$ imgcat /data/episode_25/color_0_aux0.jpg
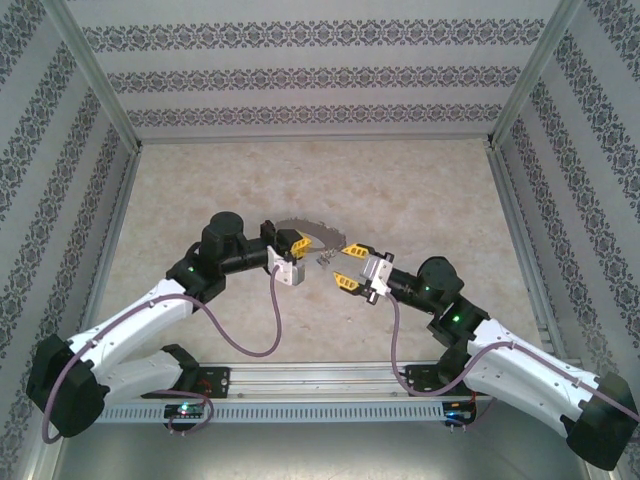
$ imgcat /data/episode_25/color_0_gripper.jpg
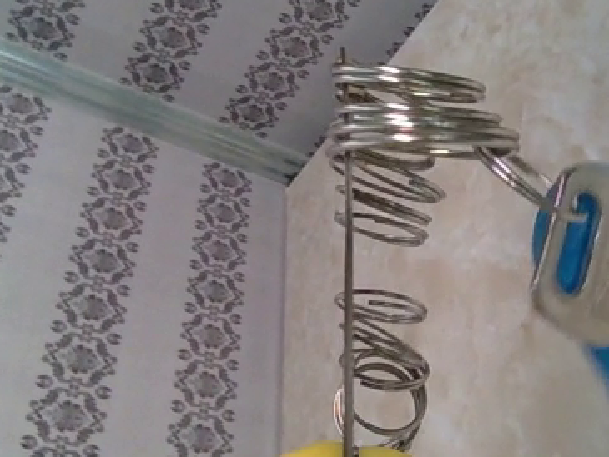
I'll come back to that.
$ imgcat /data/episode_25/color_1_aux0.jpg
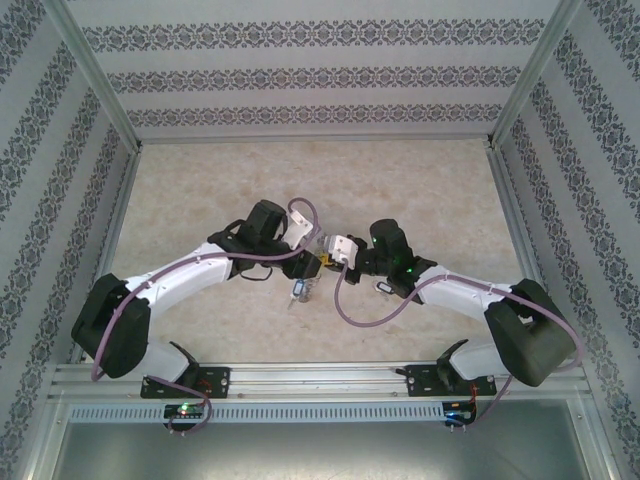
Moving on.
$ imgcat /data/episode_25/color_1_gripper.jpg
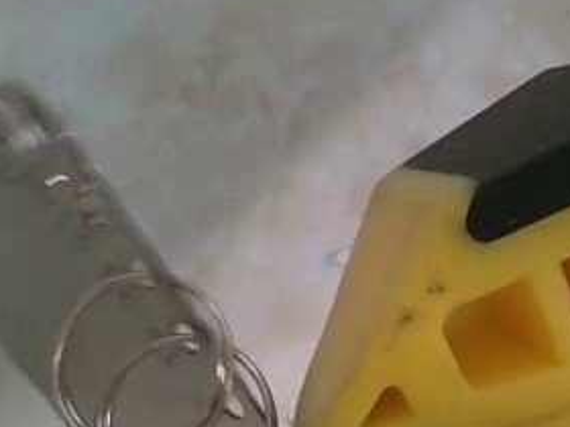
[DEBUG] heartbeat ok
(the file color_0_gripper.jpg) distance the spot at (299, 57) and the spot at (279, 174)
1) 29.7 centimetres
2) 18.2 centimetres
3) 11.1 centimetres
2
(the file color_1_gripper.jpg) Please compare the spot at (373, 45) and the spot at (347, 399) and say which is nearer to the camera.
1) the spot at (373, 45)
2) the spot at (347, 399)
2
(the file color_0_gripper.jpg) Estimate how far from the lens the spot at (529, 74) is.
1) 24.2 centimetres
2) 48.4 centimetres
2
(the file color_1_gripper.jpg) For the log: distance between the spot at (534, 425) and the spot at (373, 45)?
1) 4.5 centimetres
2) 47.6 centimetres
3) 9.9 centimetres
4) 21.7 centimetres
4
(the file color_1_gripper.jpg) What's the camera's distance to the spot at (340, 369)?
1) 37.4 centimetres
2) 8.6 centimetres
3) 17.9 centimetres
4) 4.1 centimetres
2
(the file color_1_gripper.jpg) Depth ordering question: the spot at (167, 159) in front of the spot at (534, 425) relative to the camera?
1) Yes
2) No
2
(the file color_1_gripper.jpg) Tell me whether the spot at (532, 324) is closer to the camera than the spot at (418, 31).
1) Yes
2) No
1
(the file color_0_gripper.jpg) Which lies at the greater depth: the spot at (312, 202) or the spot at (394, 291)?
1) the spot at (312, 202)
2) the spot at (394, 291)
1
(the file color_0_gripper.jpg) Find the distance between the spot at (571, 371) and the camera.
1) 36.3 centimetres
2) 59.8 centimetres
1
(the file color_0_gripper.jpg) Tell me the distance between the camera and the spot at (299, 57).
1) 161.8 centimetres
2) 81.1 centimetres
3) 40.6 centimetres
2
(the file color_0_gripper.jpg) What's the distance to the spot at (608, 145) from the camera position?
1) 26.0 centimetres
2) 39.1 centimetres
2
